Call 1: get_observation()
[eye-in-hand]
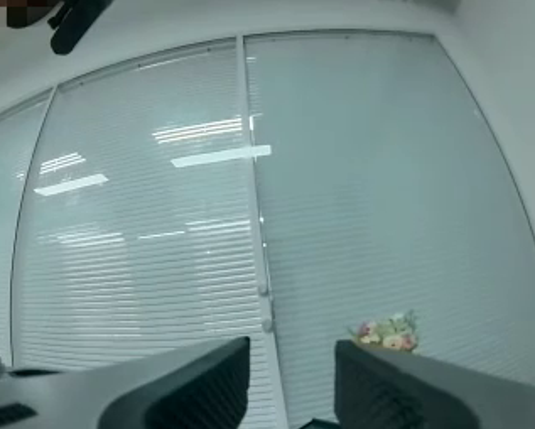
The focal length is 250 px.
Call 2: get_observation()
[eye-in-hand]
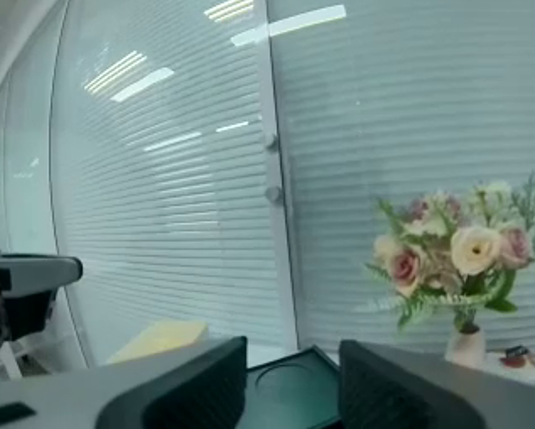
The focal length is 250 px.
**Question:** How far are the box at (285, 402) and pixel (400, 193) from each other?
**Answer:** Approx. 382 mm

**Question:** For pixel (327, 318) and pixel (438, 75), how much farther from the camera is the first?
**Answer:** Approx. 133 mm

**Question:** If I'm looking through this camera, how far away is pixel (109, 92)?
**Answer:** Approx. 740 mm

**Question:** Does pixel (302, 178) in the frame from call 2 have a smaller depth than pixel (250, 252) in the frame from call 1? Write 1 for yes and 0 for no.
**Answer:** 1

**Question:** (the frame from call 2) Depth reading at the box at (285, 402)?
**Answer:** Approx. 269 mm

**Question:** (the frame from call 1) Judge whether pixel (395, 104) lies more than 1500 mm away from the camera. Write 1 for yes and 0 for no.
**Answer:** 0

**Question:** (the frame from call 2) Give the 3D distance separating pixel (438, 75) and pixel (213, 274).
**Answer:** Approx. 650 mm

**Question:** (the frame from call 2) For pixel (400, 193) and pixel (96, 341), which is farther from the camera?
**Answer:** Pixel (96, 341)

